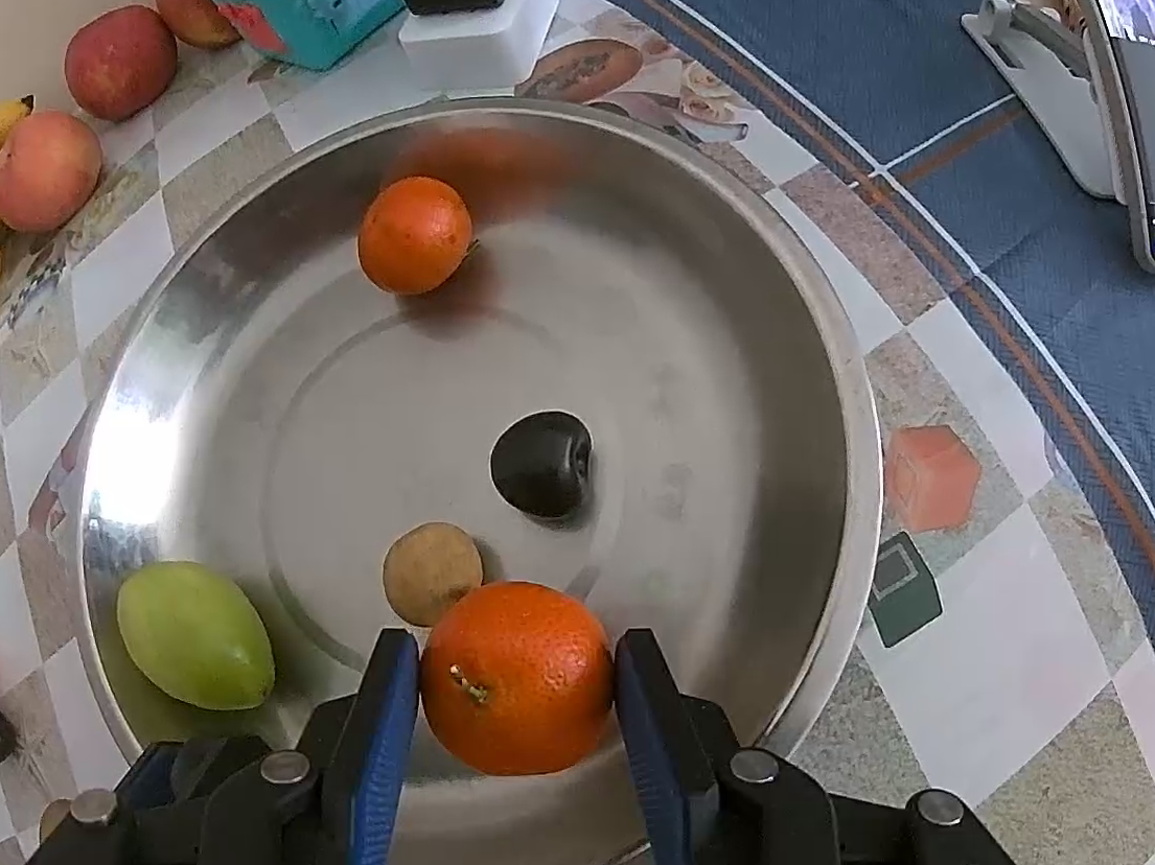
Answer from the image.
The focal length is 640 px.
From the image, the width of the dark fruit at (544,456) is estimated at 2.5 centimeters.
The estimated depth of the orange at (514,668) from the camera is 11.3 centimeters.
